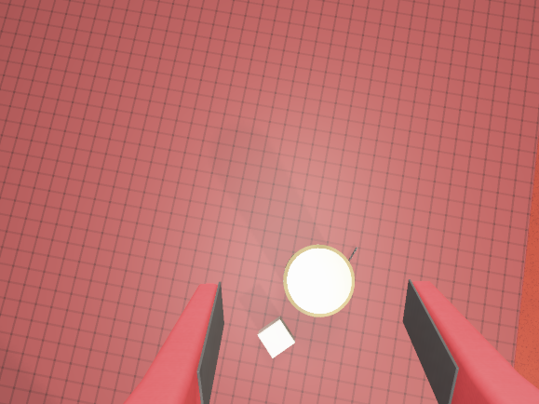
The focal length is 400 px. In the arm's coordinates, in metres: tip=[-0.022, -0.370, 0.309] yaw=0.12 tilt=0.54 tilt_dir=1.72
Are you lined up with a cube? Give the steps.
Cube: pixel (276, 337)
Spot straight below the gripper: (294, 272)
Offset right in the image ≈ -0.022 m
Offset up in the image ≈ -0.079 m
Image right, in the arm's axes = (cos(yaw), sin(yaw)) = (cos(0.12), sin(0.12)) = (0.993, 0.120)
Image up, in the arm's axes = (-sin(yaw), cos(yaw)) = (-0.120, 0.993)
Move = offset right × image right + offset up × image up = -0.022 × (0.993, 0.120) + (-0.079) × (-0.120, 0.993) = (-0.012, -0.081) m
New position = tip + move = (-0.022, -0.370) + (-0.012, -0.081) = (-0.034, -0.451) m
Length of the move = √((-0.012)² + (-0.081)²) = 0.082 m
Lined up (within 0.02 m)? 0.082 ≥ 0.02, so no
